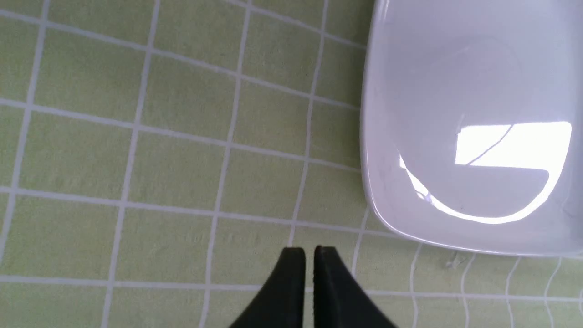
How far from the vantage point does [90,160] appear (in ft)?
0.68

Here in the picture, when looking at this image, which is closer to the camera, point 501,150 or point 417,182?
point 417,182

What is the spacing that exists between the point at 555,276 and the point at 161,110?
342 millimetres

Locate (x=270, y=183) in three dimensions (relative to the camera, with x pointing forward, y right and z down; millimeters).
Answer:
(245, -14, 8)

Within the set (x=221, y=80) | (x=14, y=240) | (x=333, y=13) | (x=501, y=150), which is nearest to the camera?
(x=14, y=240)

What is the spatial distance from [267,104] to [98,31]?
0.10 metres

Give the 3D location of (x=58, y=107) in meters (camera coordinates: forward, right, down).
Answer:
(0.200, -0.114, -0.030)

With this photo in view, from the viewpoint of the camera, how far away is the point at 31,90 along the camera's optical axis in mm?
196

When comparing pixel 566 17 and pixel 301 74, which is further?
pixel 566 17

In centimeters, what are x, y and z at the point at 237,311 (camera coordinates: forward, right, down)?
(23.9, -3.3, 8.3)

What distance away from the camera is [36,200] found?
0.648ft

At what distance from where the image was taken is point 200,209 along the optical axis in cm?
22.9

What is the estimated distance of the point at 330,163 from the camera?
0.26 m

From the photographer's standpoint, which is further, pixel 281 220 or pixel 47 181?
pixel 281 220

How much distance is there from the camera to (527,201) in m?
0.33

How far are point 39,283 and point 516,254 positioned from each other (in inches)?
12.16

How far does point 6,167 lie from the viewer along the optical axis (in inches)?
7.57

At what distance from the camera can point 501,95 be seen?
0.31m

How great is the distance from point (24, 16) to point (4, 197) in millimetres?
85

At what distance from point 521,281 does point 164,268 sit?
277mm

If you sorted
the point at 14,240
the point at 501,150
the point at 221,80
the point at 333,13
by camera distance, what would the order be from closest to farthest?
the point at 14,240 → the point at 221,80 → the point at 333,13 → the point at 501,150

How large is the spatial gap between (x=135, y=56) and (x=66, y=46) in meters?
0.03

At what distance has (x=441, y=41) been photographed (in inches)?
11.36
